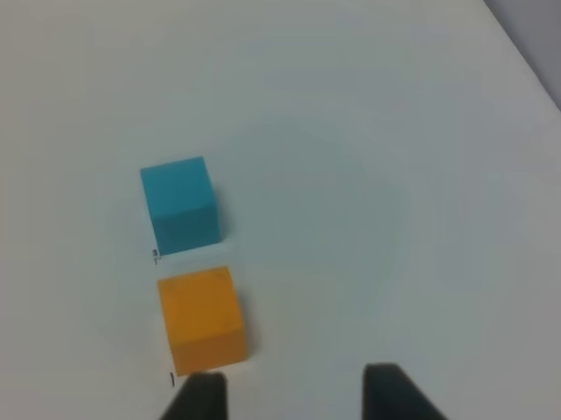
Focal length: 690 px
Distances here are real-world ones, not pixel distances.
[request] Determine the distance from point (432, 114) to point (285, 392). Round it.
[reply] 26 cm
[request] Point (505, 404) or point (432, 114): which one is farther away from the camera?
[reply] point (432, 114)
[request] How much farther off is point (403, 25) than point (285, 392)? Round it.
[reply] 22 cm
